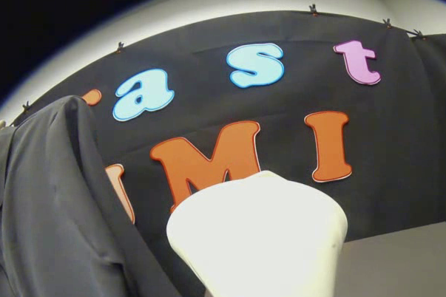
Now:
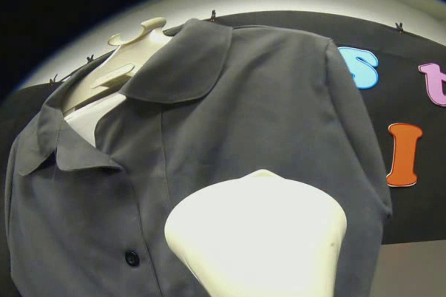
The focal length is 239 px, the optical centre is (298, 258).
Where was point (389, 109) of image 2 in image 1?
[302, 100]
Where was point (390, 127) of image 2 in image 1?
[306, 118]
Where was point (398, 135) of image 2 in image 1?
[317, 126]
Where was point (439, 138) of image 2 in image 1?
[372, 120]
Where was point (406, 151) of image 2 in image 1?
[331, 142]
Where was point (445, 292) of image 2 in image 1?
out of view
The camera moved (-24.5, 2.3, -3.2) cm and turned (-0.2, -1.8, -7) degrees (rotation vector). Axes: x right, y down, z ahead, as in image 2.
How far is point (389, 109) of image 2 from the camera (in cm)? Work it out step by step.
Same point in image 1: (302, 100)
Lens distortion: too large to triangulate
Depth: about 71.2 cm
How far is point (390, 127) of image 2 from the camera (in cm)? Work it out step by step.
Same point in image 1: (306, 118)
Lens distortion: too large to triangulate
Depth: about 76.2 cm
